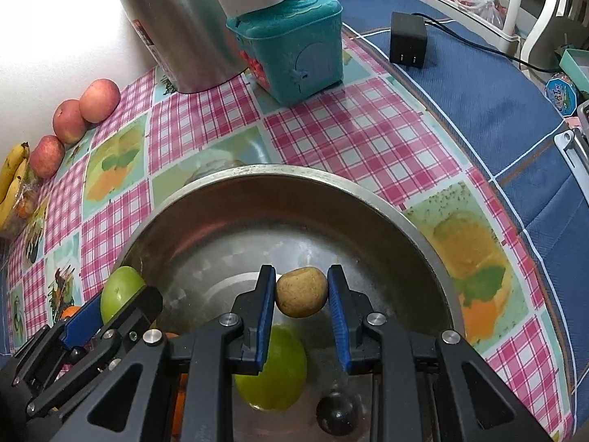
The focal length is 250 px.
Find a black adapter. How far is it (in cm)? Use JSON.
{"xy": [407, 39], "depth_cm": 18.5}
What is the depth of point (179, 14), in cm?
16.8
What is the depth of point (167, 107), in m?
0.257
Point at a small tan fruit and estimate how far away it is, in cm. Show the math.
Position in the image: (301, 291)
Edge pixels: (301, 267), (301, 318)
Size in pixels = 318 - 267 = 51 px
Physical size: about 2.4 cm
Distance = focal length * physical size / size in pixels = 250 * 2.4 / 51 = 11.8 cm
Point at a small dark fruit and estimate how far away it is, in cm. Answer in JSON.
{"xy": [336, 416], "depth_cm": 9.7}
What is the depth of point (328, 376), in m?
0.126
